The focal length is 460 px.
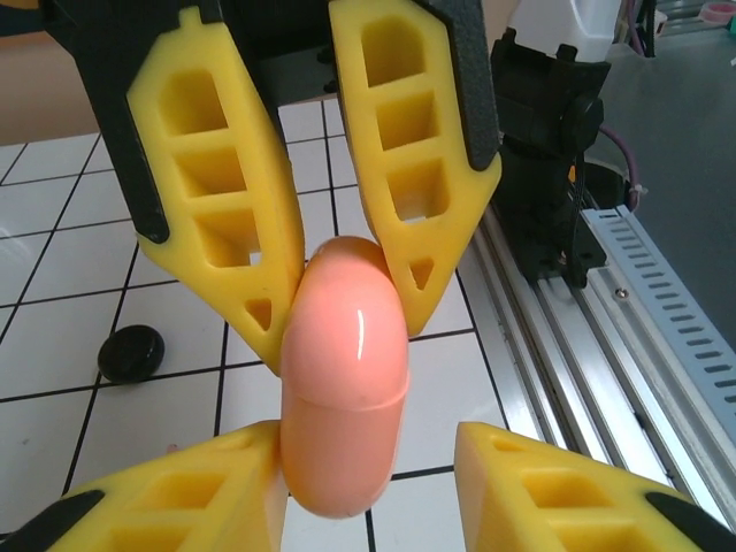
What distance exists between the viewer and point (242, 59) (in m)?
0.082

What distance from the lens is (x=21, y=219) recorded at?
0.500m

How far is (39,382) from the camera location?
0.359 m

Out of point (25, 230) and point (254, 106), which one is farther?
point (25, 230)

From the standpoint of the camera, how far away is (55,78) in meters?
0.610

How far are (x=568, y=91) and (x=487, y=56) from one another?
0.281 meters

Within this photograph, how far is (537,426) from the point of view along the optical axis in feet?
0.993

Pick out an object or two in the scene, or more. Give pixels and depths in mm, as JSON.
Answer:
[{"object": "aluminium rail", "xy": [598, 334], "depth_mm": 346}]

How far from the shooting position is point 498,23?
0.626 m

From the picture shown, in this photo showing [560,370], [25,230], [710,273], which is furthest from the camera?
[25,230]

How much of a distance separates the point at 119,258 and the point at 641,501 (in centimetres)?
47.8

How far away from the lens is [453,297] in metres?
0.378

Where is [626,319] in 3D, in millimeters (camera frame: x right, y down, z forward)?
(201, 31, 348)

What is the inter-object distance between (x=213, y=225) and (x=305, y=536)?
249 millimetres

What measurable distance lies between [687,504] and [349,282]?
57 millimetres

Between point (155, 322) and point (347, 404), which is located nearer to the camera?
point (347, 404)

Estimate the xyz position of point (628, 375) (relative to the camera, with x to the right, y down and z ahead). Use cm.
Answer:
(18.6, 6.8, 31.9)

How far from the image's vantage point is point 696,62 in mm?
603
